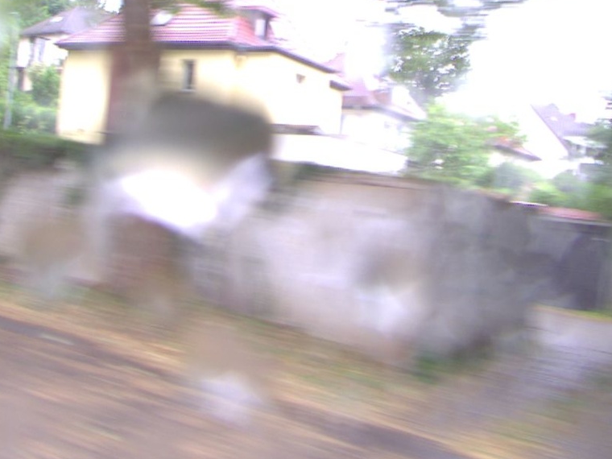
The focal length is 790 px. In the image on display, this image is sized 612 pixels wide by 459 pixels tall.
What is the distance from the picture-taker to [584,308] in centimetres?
2108

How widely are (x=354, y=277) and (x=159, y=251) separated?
2.40 metres

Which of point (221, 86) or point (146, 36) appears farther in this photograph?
point (221, 86)

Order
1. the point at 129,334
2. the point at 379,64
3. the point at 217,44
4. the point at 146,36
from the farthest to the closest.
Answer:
the point at 217,44 > the point at 379,64 > the point at 146,36 > the point at 129,334

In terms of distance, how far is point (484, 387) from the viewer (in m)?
9.86

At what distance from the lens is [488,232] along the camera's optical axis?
11.7 metres

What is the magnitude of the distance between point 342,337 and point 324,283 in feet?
2.24

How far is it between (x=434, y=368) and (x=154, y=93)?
15.2 ft

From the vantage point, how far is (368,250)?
973 cm

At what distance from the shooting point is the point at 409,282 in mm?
9440

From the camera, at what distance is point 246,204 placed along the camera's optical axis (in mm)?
10682

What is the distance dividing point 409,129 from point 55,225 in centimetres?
4370

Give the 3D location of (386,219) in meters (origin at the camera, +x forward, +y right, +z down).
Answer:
(9.62, 0.98, -0.12)

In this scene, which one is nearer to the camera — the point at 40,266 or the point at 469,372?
the point at 469,372

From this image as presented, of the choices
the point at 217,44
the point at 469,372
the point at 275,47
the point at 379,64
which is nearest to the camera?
the point at 469,372

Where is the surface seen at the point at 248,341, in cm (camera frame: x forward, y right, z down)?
(916, -66, 124)

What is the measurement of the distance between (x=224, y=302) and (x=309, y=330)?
1.38m

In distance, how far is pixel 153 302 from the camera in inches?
372

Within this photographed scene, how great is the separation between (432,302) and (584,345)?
21.4ft

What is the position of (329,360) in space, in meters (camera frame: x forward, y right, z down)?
(9.23, 0.28, 1.45)

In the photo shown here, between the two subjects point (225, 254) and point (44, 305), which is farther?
point (225, 254)

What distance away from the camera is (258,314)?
10.5 metres

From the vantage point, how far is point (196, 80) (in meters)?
36.2
